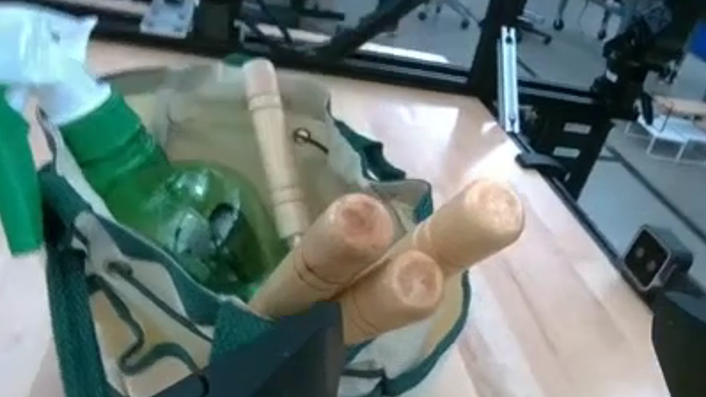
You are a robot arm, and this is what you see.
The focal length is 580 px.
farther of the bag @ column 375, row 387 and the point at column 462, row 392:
point at column 462, row 392
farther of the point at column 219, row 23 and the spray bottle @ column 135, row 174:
point at column 219, row 23
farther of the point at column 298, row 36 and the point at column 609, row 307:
point at column 298, row 36
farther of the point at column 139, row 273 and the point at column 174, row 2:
point at column 174, row 2
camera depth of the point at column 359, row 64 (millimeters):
785
